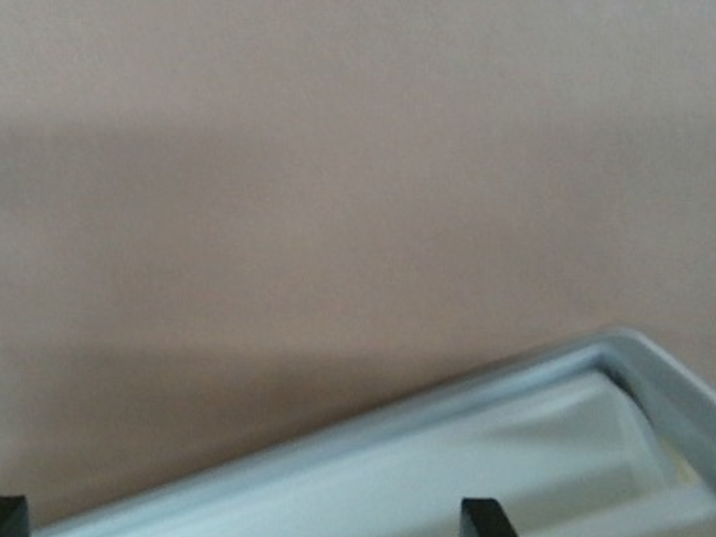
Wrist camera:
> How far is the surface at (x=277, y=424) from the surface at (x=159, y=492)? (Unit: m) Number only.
0.053
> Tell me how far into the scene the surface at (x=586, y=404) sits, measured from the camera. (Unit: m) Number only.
0.262
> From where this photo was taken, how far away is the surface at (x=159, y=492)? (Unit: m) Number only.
0.276
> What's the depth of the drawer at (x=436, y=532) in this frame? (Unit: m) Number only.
0.277
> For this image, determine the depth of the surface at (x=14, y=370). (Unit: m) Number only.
0.266
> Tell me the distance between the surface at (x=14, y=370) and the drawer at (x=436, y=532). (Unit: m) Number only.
0.170
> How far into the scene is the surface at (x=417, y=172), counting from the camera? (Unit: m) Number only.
0.251
